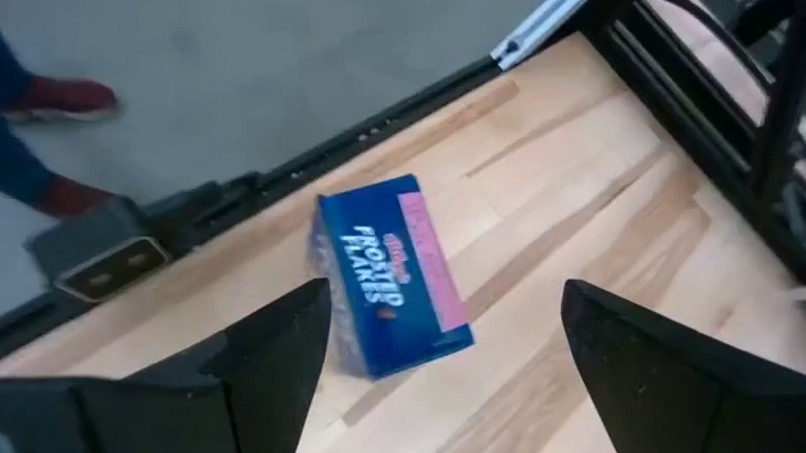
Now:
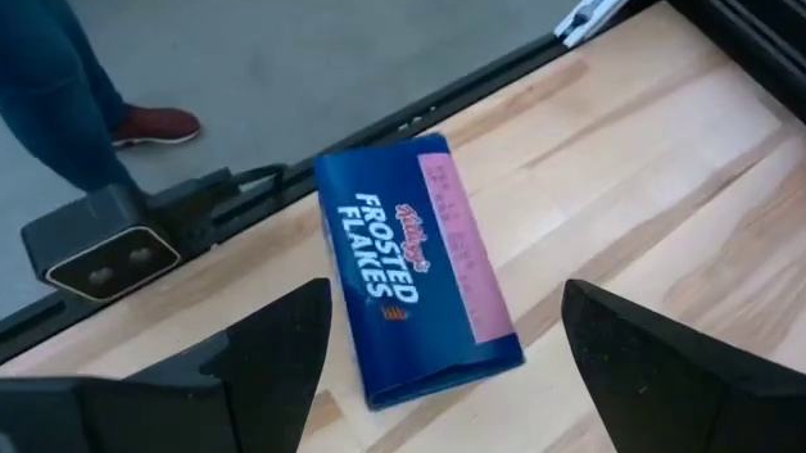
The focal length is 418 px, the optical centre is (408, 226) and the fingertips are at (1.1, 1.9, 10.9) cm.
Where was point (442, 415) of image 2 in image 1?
[403, 384]
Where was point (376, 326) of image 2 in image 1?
[371, 324]
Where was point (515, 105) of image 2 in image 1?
[458, 121]
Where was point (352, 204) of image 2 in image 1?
[351, 234]
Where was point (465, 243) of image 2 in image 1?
[434, 260]
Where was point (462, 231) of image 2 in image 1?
[432, 252]
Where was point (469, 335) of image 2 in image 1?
[437, 327]
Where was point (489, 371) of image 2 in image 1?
[448, 351]
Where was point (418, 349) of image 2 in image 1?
[402, 339]
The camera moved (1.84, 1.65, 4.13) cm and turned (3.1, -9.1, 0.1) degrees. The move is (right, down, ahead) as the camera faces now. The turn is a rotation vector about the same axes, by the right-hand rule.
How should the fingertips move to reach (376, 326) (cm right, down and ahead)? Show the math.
Match in image 1: (371, 324)
Lens distortion: small
With the camera's turn undone = (371, 324) rotated by (-3.1, 9.1, -0.1) degrees = (438, 348)
Parallax in x = 438 − 376 = 62 px
Pixels from centre = 438 − 408 = 30 px
Depth = (focal length × move right − pixels from centre × move ahead) ÷ parallax = (418 × 1.84 − 30 × 4.13) ÷ 62 = (769.12 − 123.9) ÷ 62 = 645.22 ÷ 62 = 10.4 cm
Right of the camera = (x − centre x) × depth ÷ focal length = (376 − 408) × 10.4 ÷ 418 = -0.8 cm
Down from the camera = (y − centre y) × depth ÷ focal length = (326 − 226) × 10.4 ÷ 418 = 2.5 cm
From the fingertips = (right, down, depth) − fingertips = (-0.8, 2.5, 10.4) − (1.1, 1.9, 10.9) = (-1.9, 0.6, -0.5) cm
If I closed now, would that point be between the fingertips? yes
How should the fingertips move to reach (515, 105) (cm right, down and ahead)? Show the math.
Match in image 1: (458, 121)
Lens distortion: small
With the camera's turn undone = (458, 121) rotated by (-3.1, 9.1, -0.1) degrees = (526, 142)
Parallax in y = 142 − 105 = 37 px
Pixels from centre = 142 − 226 = -84 px
Depth = (focal length × move down − pixels from centre × move ahead) ÷ parallax = (418 × 1.65 − (-84) × 4.13) ÷ 37 = (689.7 − (-346.92)) ÷ 37 = 1036.62 ÷ 37 = 28.0 cm
Right of the camera = (x − centre x) × depth ÷ focal length = (515 − 408) × 28.0 ÷ 418 = 7.2 cm
Down from the camera = (y − centre y) × depth ÷ focal length = (105 − 226) × 28.0 ÷ 418 = -8.1 cm
From the fingertips = (right, down, depth) − fingertips = (7.2, -8.1, 28.0) − (1.1, 1.9, 10.9) = (6.1, -10.0, 17.1) cm
If I closed now, would that point be between the fingertips? no
